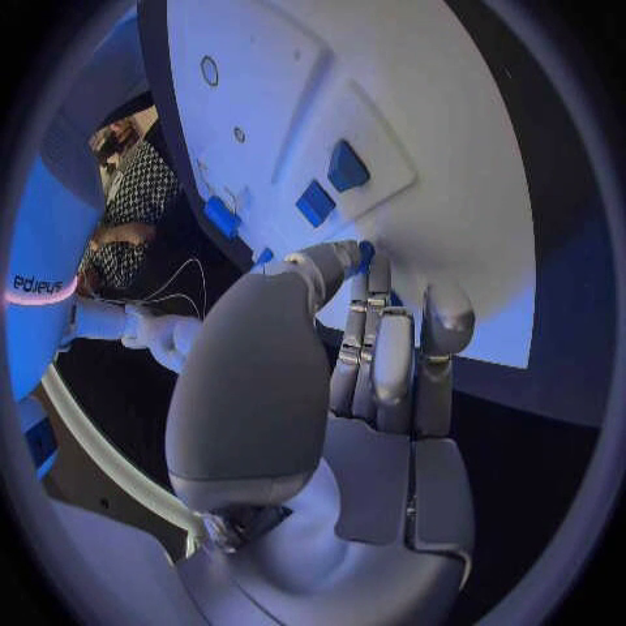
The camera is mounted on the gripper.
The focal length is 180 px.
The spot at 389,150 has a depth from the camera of 6.9 centimetres.
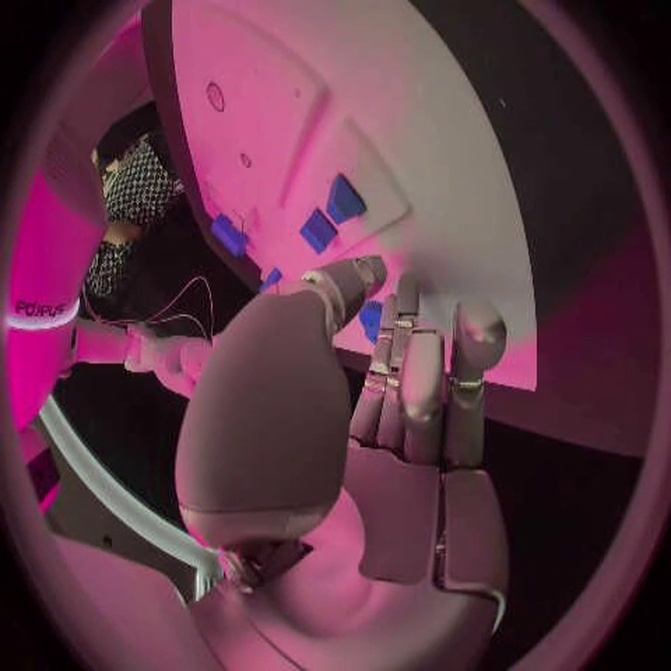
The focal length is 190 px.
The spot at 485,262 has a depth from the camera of 8.4 centimetres.
